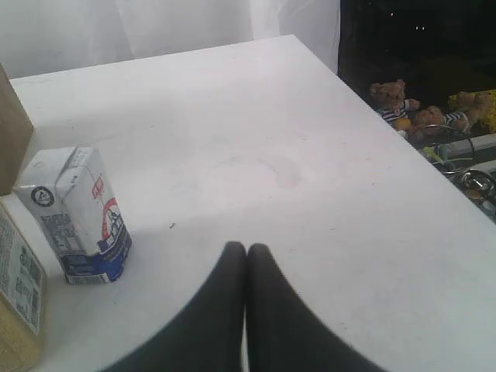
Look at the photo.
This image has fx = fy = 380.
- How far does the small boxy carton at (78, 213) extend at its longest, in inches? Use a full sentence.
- The physical length of the small boxy carton at (78, 213) comes to roughly 4.4 inches.
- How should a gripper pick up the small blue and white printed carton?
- Gently by its sides, without crushing it.
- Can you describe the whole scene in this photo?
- A mostly bare white tabletop fills the view, with a small printed carton and some brown cardboard at the left. Beyond the table's right edge, teddy bears and some shiny metal items can be seen in the background. The dark tips of a gripper reach in from the bottom.
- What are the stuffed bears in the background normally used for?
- They are normally used as soft toys for playing with or cuddling.
